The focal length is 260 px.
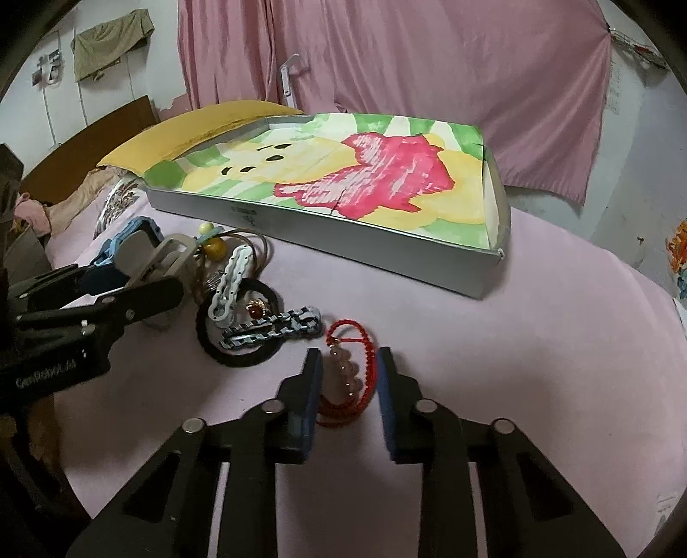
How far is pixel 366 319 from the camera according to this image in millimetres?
145

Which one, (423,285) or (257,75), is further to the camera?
(257,75)

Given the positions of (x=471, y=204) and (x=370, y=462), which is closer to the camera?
(x=370, y=462)

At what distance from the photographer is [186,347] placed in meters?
0.13

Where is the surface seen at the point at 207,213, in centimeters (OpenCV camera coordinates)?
(-11.6, -6.4, 19.3)

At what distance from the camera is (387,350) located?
0.11m

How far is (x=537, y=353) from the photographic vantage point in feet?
0.41

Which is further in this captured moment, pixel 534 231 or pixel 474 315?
pixel 534 231

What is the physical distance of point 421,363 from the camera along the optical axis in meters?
0.13

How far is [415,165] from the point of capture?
0.27 m

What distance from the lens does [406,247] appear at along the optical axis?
0.14 m

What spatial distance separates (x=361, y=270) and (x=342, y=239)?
0.96 inches

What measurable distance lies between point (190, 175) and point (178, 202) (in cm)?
10.4

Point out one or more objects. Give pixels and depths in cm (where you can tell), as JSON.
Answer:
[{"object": "red stone", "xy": [258, 308], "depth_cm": 13.9}, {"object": "black hair tie", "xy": [203, 330]}]

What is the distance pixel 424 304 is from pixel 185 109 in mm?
2409

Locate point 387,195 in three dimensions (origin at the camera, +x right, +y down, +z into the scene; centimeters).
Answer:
(3.8, -8.3, 22.0)

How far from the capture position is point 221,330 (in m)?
0.14

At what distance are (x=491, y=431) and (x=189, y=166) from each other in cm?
37.9
